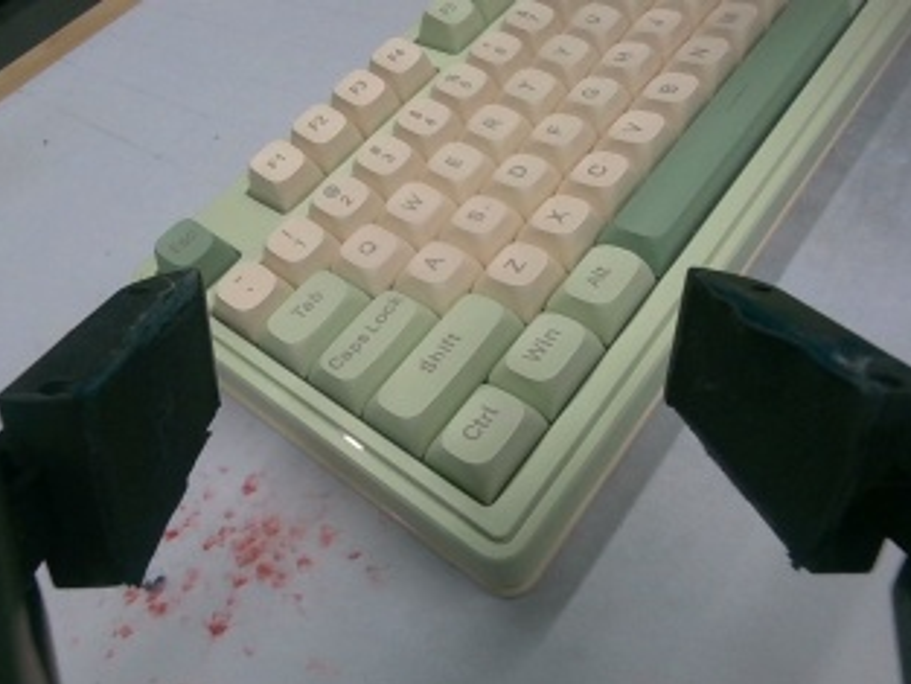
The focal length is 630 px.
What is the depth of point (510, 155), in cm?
18.4
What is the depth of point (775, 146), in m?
0.17
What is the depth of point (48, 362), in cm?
7.7
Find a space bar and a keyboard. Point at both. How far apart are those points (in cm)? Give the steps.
Space bar: at (662, 216), depth ≈ 15.5 cm
Keyboard: at (563, 149), depth ≈ 17.5 cm
Offset in the image plane ≈ 3.0 cm
Depth offset = 17.5 - 15.5 = 2.0 cm
Total distance = sqrt(offset in the image plane^2 + depth offset^2) = sqrt(3.0^2 + 2.0^2) = 3.6 cm
